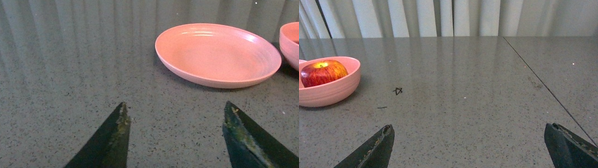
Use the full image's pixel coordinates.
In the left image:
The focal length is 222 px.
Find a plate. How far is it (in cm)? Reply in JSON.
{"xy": [218, 55], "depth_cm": 38.2}
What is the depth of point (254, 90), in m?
0.305
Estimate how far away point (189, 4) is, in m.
0.681
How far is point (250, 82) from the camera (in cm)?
28.0
